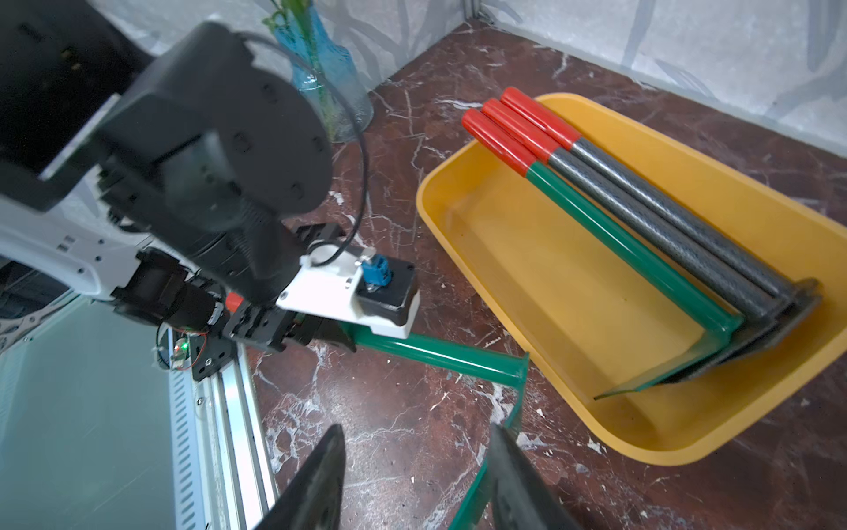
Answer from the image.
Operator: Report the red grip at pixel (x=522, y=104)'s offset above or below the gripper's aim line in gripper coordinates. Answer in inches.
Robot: The up/down offset of the red grip at pixel (x=522, y=104) from the tool axis, in gripper coordinates, is 3.6 in up.
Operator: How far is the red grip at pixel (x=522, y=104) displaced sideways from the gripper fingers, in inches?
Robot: Around 5.2 in to the right.
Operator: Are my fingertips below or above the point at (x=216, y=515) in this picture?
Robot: In the picture, the fingertips are above the point at (x=216, y=515).
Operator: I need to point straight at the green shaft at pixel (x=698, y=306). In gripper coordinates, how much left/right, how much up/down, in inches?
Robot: Shift 10.1 in to the right and 2.4 in down.
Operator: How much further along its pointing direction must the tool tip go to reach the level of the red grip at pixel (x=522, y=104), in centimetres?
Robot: About 35.4 cm.
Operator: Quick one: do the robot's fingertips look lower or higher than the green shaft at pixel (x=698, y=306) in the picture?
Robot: The robot's fingertips are lower in the picture.
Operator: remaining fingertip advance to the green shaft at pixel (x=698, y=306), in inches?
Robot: I'd say 6.5 in.
